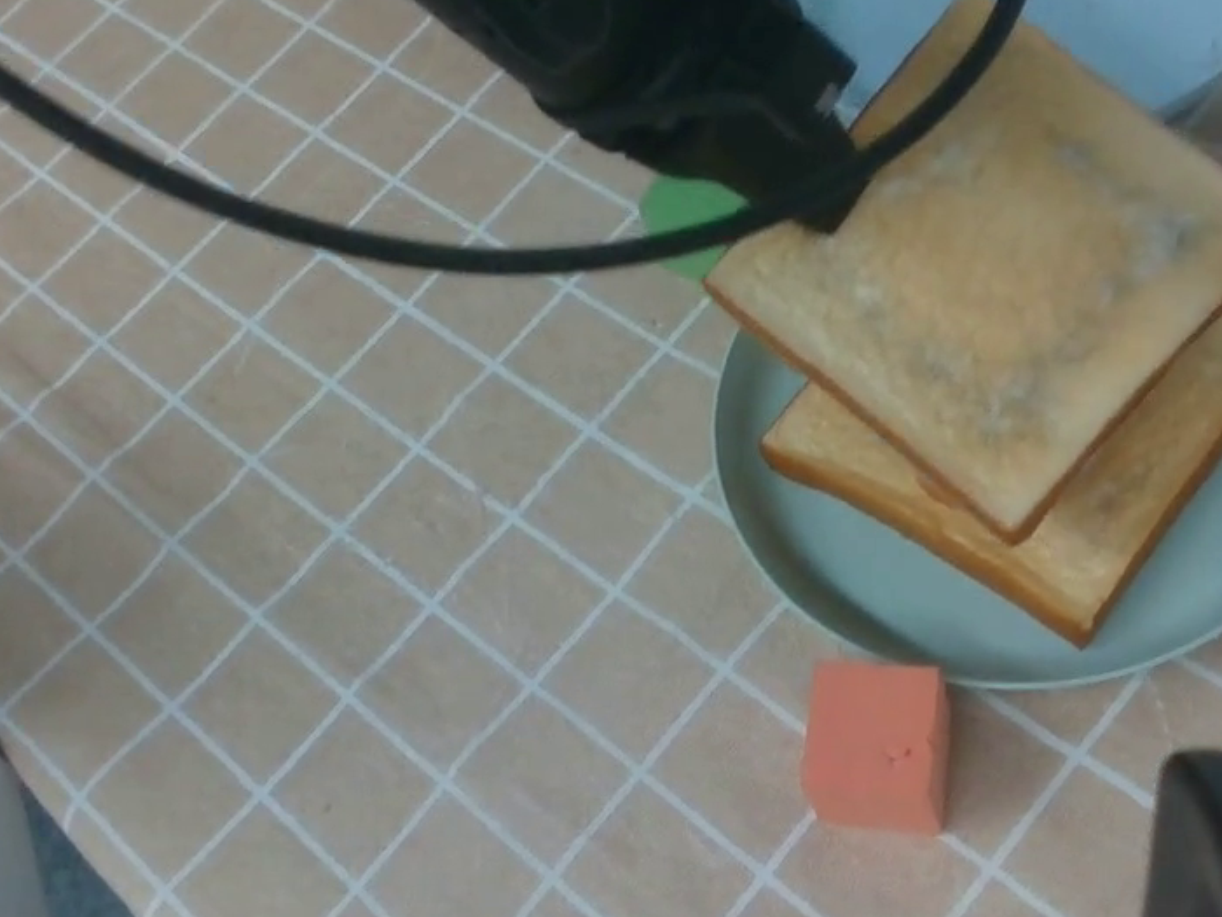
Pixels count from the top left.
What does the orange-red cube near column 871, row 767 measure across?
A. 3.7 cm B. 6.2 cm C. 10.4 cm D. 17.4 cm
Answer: A
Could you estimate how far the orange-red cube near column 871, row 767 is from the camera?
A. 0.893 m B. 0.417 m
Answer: B
